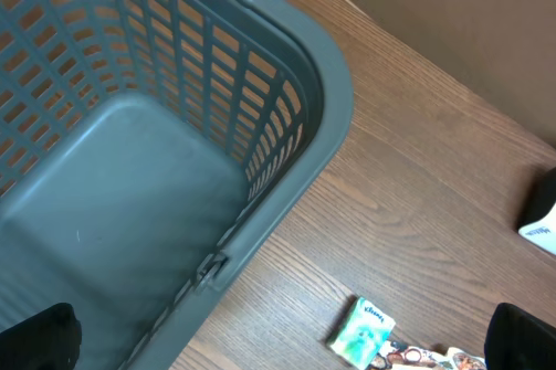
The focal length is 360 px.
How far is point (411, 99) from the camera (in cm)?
55.3
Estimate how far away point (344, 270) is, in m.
0.484
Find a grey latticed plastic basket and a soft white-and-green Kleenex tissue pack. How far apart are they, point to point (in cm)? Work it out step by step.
Grey latticed plastic basket: pixel (129, 123), depth ≈ 46.6 cm
Soft white-and-green Kleenex tissue pack: pixel (367, 325), depth ≈ 44.8 cm
Offset in the image plane ≈ 39.8 cm
Depth offset = 46.6 − 44.8 = 1.8 cm
Straight-line distance = √(offset in the image plane² + depth offset²) = √(39.8² + 1.8²) = 39.8 cm
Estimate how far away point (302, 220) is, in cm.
49.3
